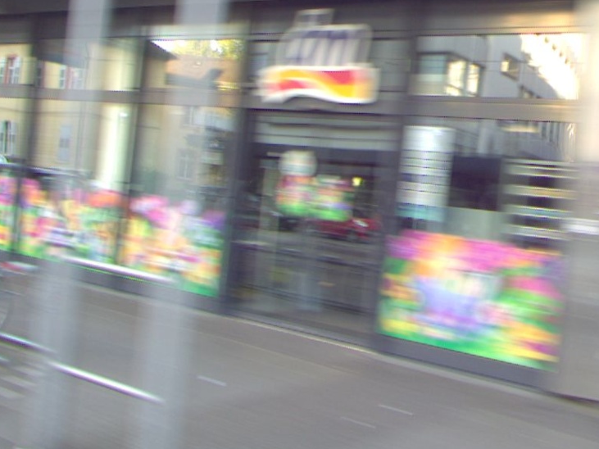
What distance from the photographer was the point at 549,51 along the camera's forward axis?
734cm

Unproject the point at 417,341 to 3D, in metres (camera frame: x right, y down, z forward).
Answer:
(1.05, 1.00, 7.10)

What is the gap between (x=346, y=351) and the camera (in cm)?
738

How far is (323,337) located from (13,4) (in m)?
6.42

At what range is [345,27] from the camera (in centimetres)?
776

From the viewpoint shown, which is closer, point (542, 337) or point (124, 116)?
point (542, 337)

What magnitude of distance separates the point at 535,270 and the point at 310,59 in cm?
310

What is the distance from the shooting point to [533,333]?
20.8 ft

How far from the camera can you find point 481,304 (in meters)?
6.68

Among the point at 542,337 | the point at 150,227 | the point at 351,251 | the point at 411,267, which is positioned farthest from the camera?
the point at 351,251

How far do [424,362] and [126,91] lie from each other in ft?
16.4

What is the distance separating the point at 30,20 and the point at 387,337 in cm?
666

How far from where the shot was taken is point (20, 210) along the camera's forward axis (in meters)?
11.3

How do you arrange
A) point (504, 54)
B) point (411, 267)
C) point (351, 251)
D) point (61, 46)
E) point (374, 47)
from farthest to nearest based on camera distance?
point (351, 251)
point (61, 46)
point (374, 47)
point (504, 54)
point (411, 267)

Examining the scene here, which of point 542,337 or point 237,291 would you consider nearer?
point 542,337

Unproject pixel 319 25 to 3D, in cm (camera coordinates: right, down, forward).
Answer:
(22, -185, 795)

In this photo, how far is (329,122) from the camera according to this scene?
811 centimetres

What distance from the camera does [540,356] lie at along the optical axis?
6263 mm

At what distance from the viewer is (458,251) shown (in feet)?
22.6

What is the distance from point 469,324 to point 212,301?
9.71 ft

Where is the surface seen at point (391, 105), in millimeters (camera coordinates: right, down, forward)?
(852, -1053, 7396)

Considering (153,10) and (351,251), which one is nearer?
(153,10)

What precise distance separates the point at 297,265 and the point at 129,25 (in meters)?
3.33
